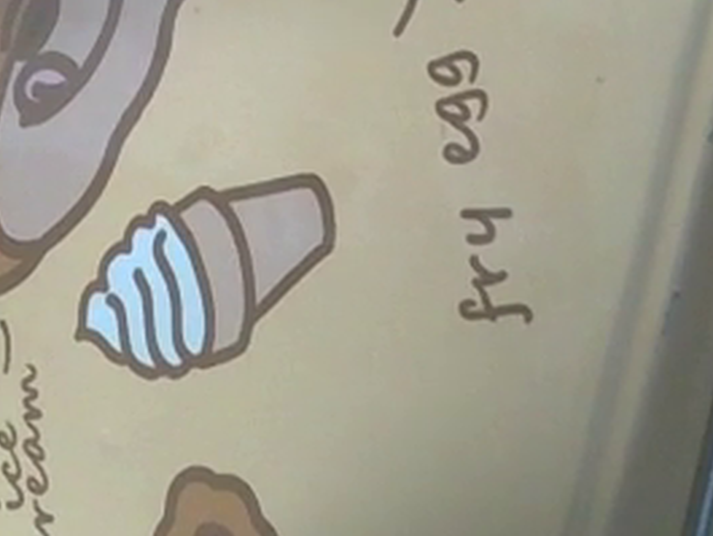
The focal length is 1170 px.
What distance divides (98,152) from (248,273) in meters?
0.03

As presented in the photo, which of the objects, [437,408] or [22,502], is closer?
[437,408]

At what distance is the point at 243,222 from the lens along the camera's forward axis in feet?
0.42

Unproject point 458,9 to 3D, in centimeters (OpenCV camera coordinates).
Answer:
(0.9, -2.5, 11.4)

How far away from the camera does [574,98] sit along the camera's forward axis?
10.6 centimetres

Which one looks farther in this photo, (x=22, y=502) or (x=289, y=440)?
(x=22, y=502)

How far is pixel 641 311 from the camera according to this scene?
102 mm

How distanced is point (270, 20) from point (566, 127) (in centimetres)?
3.8

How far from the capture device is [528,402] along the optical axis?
10.6cm

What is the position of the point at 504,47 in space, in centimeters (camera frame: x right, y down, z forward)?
(1.3, -2.1, 11.1)

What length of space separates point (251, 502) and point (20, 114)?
6.3cm

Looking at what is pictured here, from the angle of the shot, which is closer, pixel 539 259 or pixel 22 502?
pixel 539 259

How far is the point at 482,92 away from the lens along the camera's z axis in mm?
112

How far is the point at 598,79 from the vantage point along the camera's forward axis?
0.10 m

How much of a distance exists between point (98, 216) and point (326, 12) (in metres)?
0.04

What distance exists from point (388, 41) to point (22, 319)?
0.200 feet

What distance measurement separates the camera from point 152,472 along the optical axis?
5.16 inches

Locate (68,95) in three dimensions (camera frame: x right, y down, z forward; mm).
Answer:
(-37, -22, 146)

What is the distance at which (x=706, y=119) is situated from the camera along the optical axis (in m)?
0.10

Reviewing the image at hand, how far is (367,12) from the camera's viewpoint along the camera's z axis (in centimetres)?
12.0
